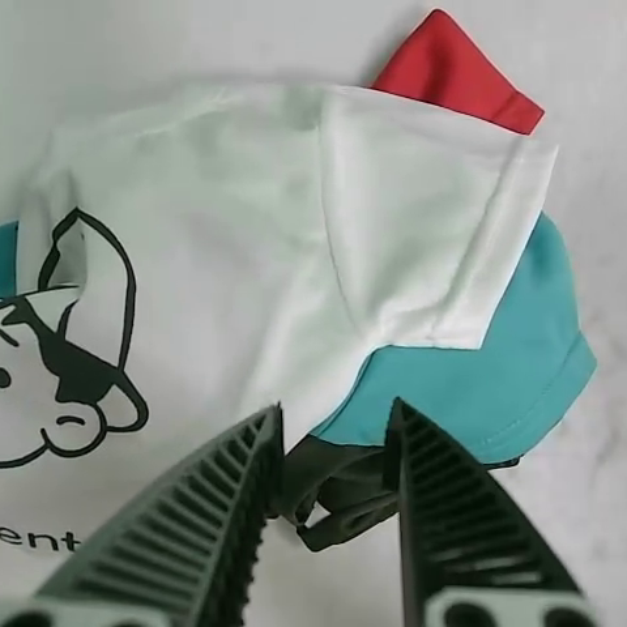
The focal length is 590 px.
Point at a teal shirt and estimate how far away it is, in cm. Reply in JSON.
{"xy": [486, 379], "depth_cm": 21.3}
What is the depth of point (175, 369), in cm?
20.0
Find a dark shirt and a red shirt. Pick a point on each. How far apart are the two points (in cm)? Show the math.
Dark shirt: at (336, 503), depth ~ 25.8 cm
Red shirt: at (455, 64), depth ~ 26.3 cm
Difference in the image plane ~ 20.0 cm
Depth difference = 26.3 - 25.8 = 0.5 cm
Straight-line distance = sqrt(difference in the image plane**2 + depth difference**2) = sqrt(20.0**2 + 0.5**2) = 20.0 cm
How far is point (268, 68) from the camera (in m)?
0.30
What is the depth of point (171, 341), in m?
0.20
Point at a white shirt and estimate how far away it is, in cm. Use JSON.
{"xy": [225, 237], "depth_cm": 21.1}
